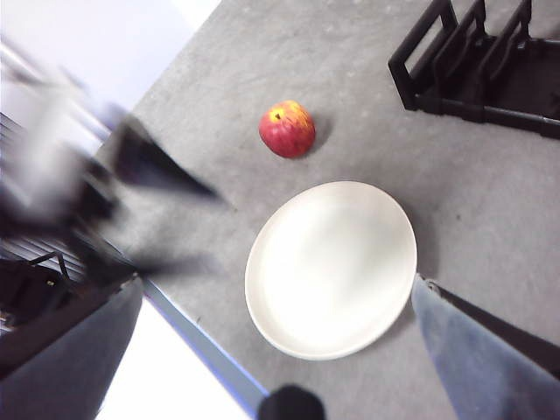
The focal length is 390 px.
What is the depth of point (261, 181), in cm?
57.2
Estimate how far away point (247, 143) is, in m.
0.63
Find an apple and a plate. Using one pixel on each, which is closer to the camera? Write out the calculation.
Apple: at (286, 127), depth ≈ 51.5 cm
Plate: at (331, 270), depth ≈ 44.2 cm
Comparison: 44.2 < 51.5
Closer to the camera: plate
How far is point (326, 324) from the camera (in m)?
0.41
